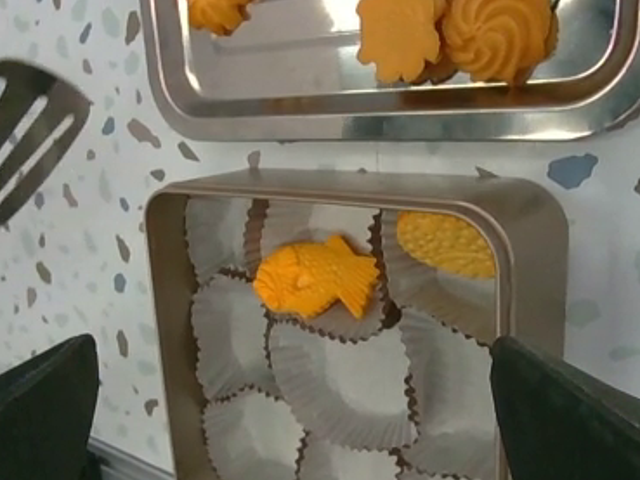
Input: If every pixel's x is replaced by image width minus x, does the swirl then sit to the right or left of the flower at (403, 26)?
Output: left
Input: If a conveyor moved the swirl sideways until it reached the gripper, would it carry the swirl left or right in the camera image?
Output: left
Input: Which of the fish-shaped orange cookie or the flower at (403, 26) survives longer if the picture is cropped downward from its top?
Output: the fish-shaped orange cookie
Input: If a gradient fades the image to black at its bottom edge, which of the fish-shaped orange cookie or the swirl would be dimmed more?
Output: the fish-shaped orange cookie
